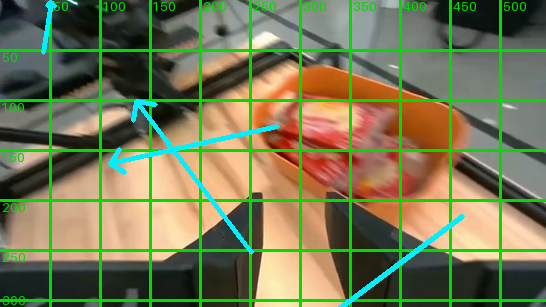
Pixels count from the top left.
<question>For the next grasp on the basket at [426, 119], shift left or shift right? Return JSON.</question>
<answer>{"result": "right"}</answer>
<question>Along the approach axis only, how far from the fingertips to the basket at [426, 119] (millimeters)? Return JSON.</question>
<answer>{"result_mm": 292}</answer>
